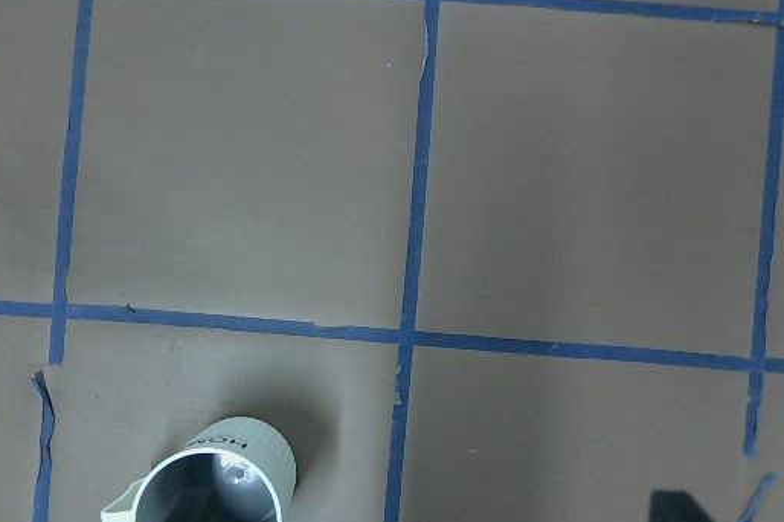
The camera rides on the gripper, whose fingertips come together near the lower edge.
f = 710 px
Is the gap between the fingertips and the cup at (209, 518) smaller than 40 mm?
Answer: nope
